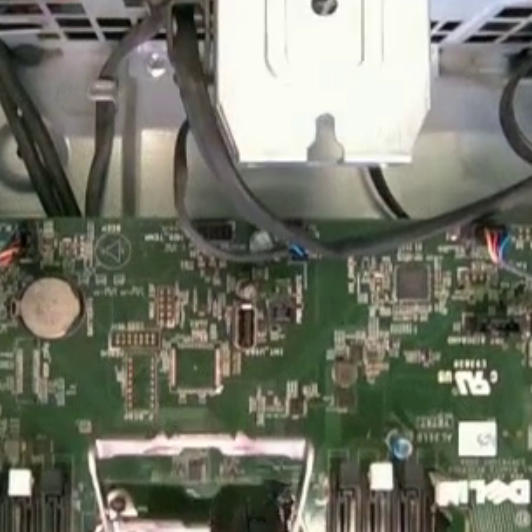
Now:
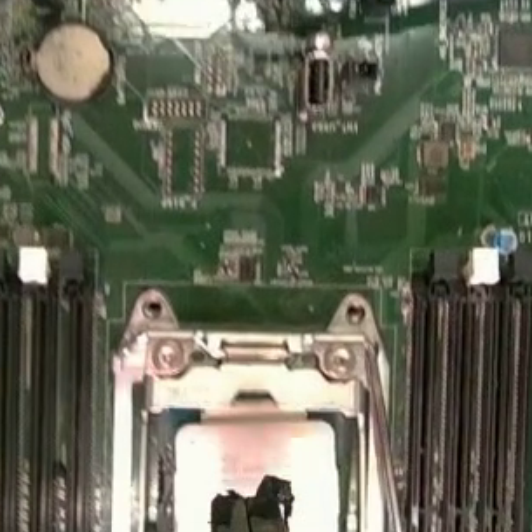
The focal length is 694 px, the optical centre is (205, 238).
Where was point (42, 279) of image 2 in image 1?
[27, 492]
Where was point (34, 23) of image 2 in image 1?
[18, 271]
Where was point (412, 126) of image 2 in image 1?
[328, 349]
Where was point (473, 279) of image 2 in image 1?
[373, 485]
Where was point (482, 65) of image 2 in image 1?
[384, 297]
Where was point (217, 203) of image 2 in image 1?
[169, 416]
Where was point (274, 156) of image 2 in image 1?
[215, 376]
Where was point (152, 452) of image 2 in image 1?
out of view
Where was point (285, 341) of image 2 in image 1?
hidden
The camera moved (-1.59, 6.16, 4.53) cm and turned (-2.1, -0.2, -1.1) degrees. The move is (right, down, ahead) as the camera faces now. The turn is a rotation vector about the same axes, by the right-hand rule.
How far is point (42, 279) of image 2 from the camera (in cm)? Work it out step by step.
Same point in image 1: (27, 492)
Lens distortion: small
Corrected for the turn = (27, 492) rotated by (2.1, 0.2, 1.1) degrees = (27, 460)
Shift in y = 460 - 279 = 181 px
Pixels from centre = 460 - 238 = 222 px
Depth = (focal length * move down - pixels from centre * move ahead) / shift = (694 * 6.16 - 222 * 4.53) / 181 = (4275.04 - 1005.66) / 181 = 3269.38 / 181 = 18.1 cm
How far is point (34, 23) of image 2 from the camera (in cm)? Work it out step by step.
Same point in image 1: (18, 271)
Lens distortion: small
Corrected for the turn = (18, 271) rotated by (2.1, 0.2, 1.1) degrees = (20, 242)
Shift in y = 242 - 23 = 219 px
Pixels from centre = 242 - 238 = 4 px
Depth = (focal length * move down - pixels from centre * move ahead) / shift = (694 * 6.16 - 4 * 4.53) / 219 = (4275.04 - 18.12) / 219 = 4256.92 / 219 = 19.4 cm
